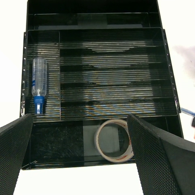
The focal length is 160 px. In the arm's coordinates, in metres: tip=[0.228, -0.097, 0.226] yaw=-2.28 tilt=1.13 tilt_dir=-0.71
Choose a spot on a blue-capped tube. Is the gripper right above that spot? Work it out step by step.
Blue-capped tube: at (38, 83)
Going straight down, the gripper lands at: (80, 137)
Error right in the picture ≈ -0.093 m
Error up in the picture ≈ 0.113 m
Picture right, in the arm's axes = (cos(yaw), sin(yaw)) = (cos(-2.28), sin(-2.28)) = (-0.651, -0.759)
Picture up, in the arm's axes = (-sin(yaw), cos(yaw)) = (0.759, -0.651)
Move = error right · picture right + error up · picture up = -0.093 · (-0.651, -0.759) + 0.113 · (0.759, -0.651) = (0.146, -0.003) m
Goal = tip + move = (0.228, -0.097) + (0.146, -0.003) = (0.374, -0.100) m
Length of the move = √(0.146² + (-0.003)²) = 0.146 m
Lined up (within 0.02 m)? 0.146 ≥ 0.02, so no
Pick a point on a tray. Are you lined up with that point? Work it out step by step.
Tray: at (116, 85)
Going straight down, the gripper lands at: (80, 137)
Error right in the picture ≈ 0.086 m
Error up in the picture ≈ 0.121 m
Picture right, in the arm's axes = (cos(yaw), sin(yaw)) = (cos(-2.28), sin(-2.28)) = (-0.651, -0.759)
Picture up, in the arm's axes = (-sin(yaw), cos(yaw)) = (0.759, -0.651)
Move = error right · picture right + error up · picture up = 0.086 · (-0.651, -0.759) + 0.121 · (0.759, -0.651) = (0.036, -0.144) m
Goal = tip + move = (0.228, -0.097) + (0.036, -0.144) = (0.264, -0.241) m
Length of the move = √(0.036² + (-0.144)²) = 0.148 m
Lined up (within 0.02 m)? 0.148 ≥ 0.02, so no
